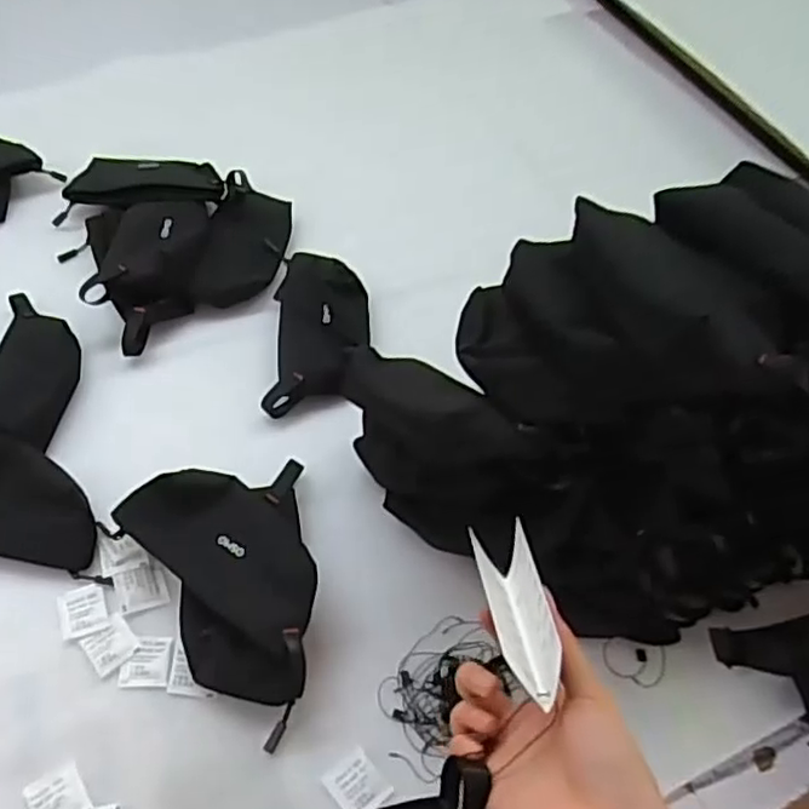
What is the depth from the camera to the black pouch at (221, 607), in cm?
61.8
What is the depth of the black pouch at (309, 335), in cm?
77.5
